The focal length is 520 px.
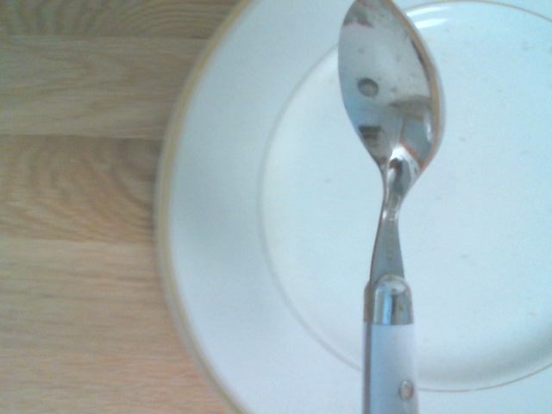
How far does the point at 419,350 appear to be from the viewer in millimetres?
240

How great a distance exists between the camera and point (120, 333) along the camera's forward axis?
250 mm

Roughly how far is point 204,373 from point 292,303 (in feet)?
0.157

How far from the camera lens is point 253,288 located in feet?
0.755

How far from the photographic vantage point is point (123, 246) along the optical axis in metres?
0.254

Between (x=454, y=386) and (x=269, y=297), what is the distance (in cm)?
9.1

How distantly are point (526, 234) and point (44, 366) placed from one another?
0.233 m

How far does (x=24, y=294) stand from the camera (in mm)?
255

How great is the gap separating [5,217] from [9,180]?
0.018 m

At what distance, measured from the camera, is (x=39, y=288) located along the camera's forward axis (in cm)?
25.5

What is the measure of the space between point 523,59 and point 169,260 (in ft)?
0.610

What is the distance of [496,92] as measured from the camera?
0.246 m

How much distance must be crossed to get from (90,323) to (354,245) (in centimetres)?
13.1

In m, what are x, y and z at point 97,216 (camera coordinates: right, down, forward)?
(-0.087, 0.007, 0.256)

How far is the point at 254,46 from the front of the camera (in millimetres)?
236

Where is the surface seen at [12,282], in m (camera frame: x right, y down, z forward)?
(-0.128, 0.039, 0.256)

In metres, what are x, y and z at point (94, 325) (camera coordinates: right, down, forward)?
(-0.087, 0.059, 0.251)

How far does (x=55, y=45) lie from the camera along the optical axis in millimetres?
265
